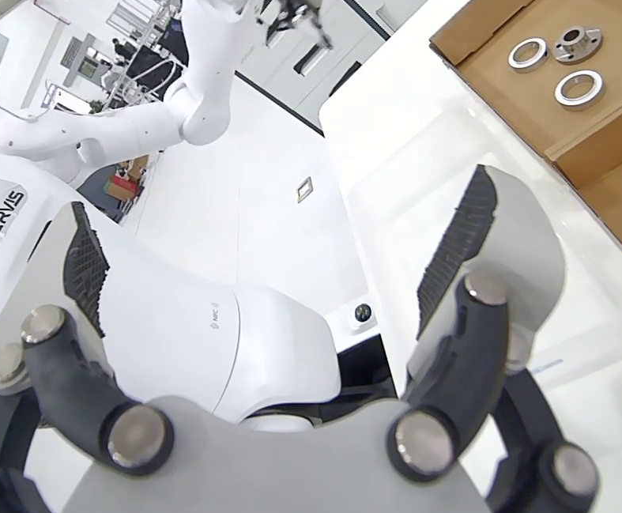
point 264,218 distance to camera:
2.64 meters.
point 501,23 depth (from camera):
0.55 meters.
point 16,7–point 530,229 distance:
6.91 meters.
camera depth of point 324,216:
2.12 meters.
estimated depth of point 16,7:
4.37 meters.
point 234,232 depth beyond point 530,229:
2.85 meters.
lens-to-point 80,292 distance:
0.09 meters.
